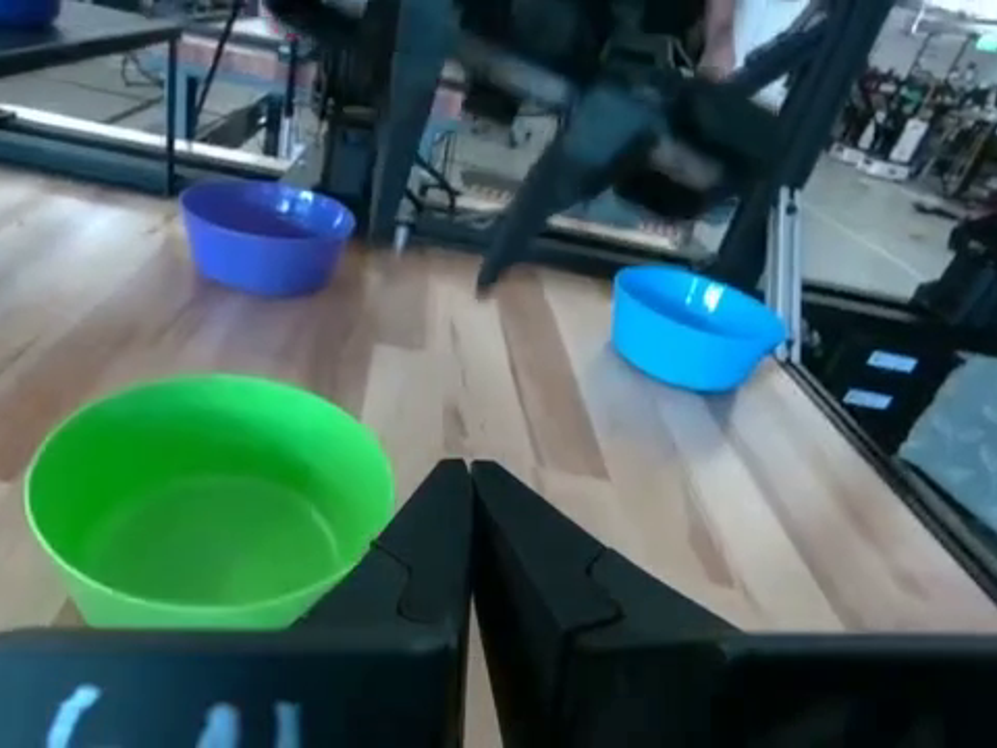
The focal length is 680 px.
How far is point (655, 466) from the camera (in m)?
0.369
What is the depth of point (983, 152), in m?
3.964
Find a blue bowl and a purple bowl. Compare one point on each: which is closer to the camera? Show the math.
Blue bowl: at (682, 339), depth ≈ 43.0 cm
Purple bowl: at (260, 215), depth ≈ 51.7 cm
Depths: 43.0 < 51.7
Answer: blue bowl
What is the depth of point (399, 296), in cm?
49.7
